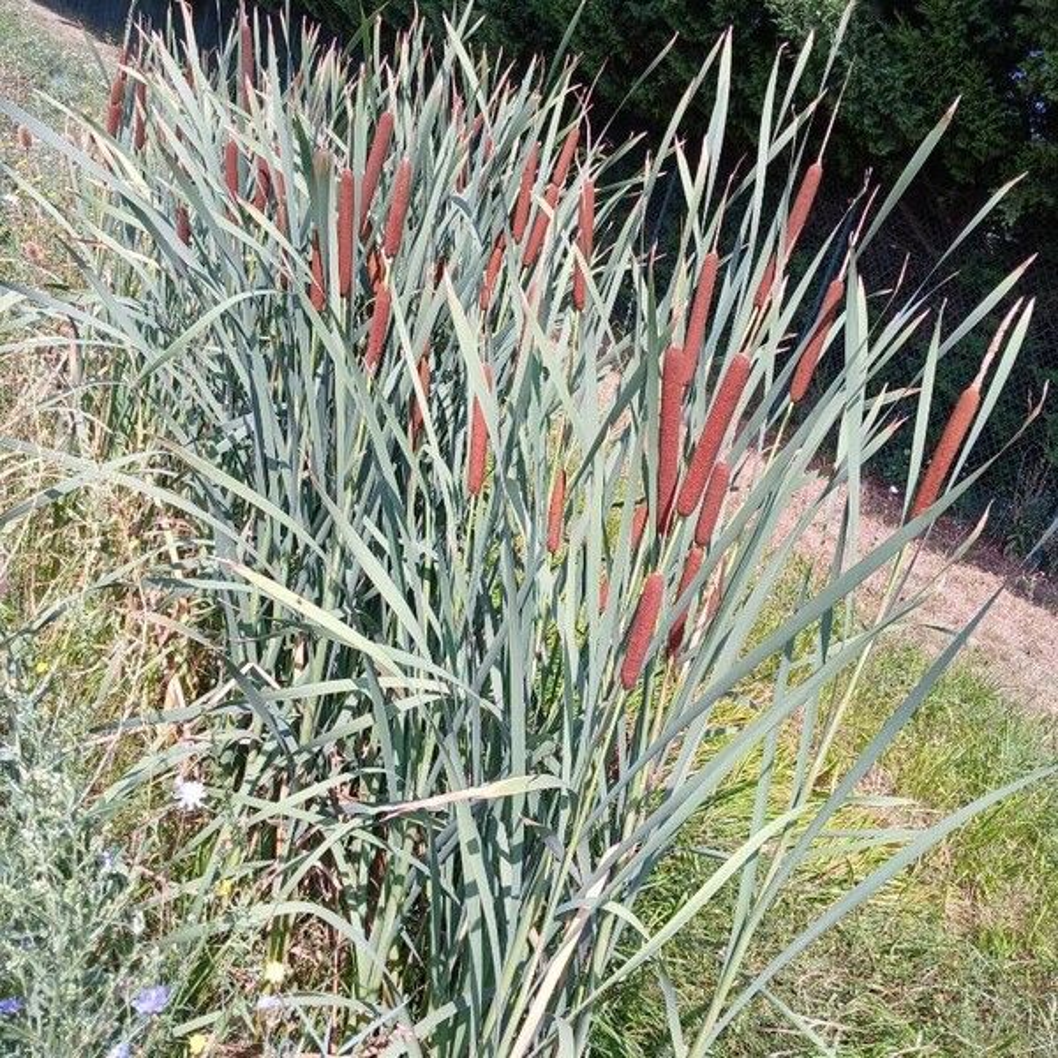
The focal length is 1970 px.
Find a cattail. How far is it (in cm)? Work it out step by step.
Pixel: (669, 434)
Edge pixels: (663, 531), (674, 346)
Size in the image = sqrt((674 - 663)^2 + (531 - 346)^2) = 185 px
Real size: about 17.0 cm
Depth = focal length * real size / size in the image = 1970 * 17.0 / 185 = 181.0 cm
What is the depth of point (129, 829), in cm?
268.4
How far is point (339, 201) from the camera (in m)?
2.283
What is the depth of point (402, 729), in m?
2.349
